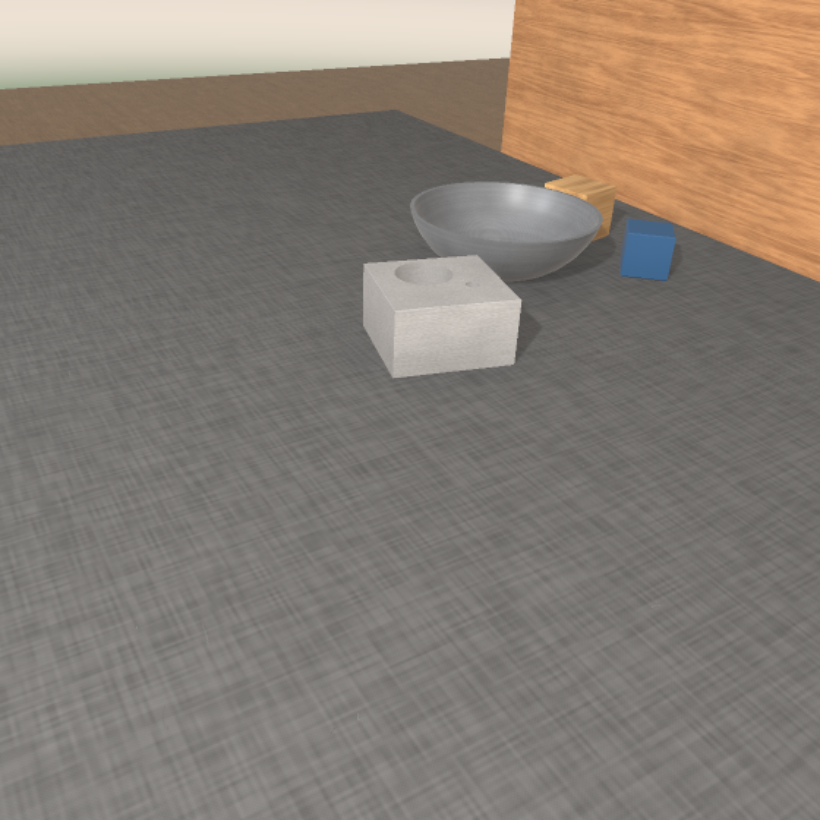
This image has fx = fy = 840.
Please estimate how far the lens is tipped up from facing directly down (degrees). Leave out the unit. 59
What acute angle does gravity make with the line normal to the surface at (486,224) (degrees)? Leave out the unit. 44
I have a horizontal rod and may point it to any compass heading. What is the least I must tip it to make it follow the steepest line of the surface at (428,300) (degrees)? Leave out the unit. 1
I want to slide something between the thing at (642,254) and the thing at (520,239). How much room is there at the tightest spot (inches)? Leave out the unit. 0.9
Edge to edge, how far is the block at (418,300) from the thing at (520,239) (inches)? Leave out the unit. 1.0
